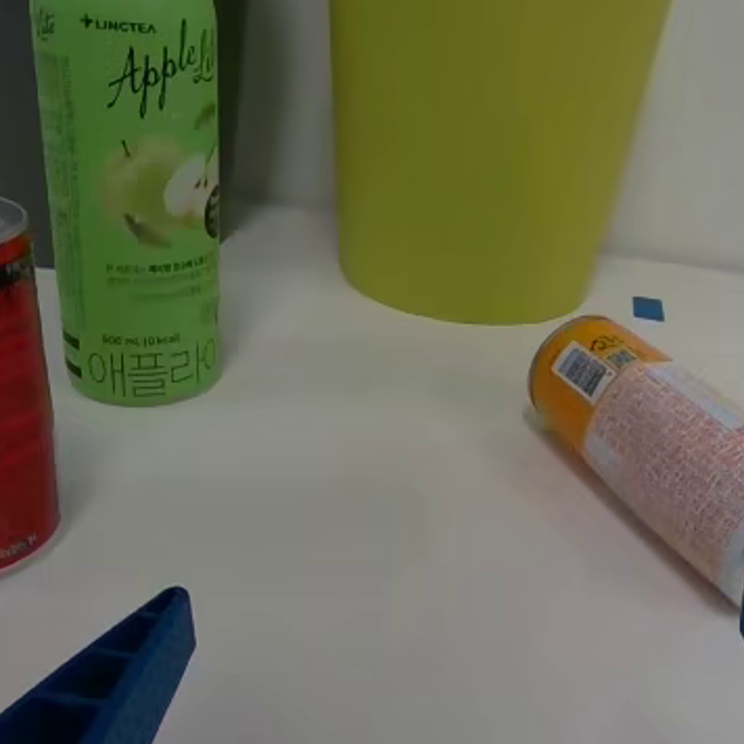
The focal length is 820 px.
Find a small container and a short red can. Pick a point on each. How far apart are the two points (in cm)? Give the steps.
Small container: at (717, 485), depth ≈ 26.1 cm
Short red can: at (13, 481), depth ≈ 23.3 cm
Gap across the image ≈ 21.0 cm
Depth gap = 26.1 - 23.3 = 2.8 cm
Total distance = √(gap across the image² + depth gap²) = √(21.0² + 2.8²) = 21.2 cm
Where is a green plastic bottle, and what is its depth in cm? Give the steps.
Location: (126, 55)
Edge pixels: (43, 118), (216, 110)
Apparent size = √((216 - 43)² + (118 - 110)²) = 173 px
Physical size ≈ 6.0 cm
Depth = focal length × physical size / apparent size = 820 × 6.0 / 173 = 28.4 cm
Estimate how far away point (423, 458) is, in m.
0.331
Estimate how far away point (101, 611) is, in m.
0.238
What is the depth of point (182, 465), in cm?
30.7
